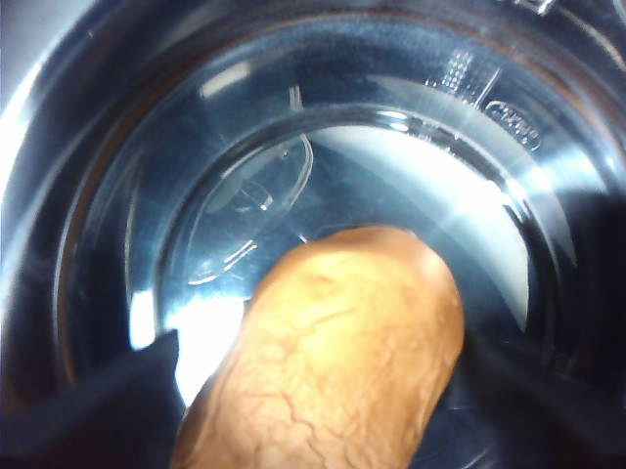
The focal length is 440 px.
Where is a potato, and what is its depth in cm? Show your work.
Pixel: (334, 376)
Edge pixels: (243, 328), (430, 414)
Size in the image = sqrt((430 - 243)^2 + (414 - 328)^2) = 206 px
Real size: about 4.2 cm
Depth = focal length * real size / size in the image = 440 * 4.2 / 206 = 9.0 cm
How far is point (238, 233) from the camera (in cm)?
16.1
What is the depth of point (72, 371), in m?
0.14
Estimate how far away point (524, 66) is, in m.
0.12
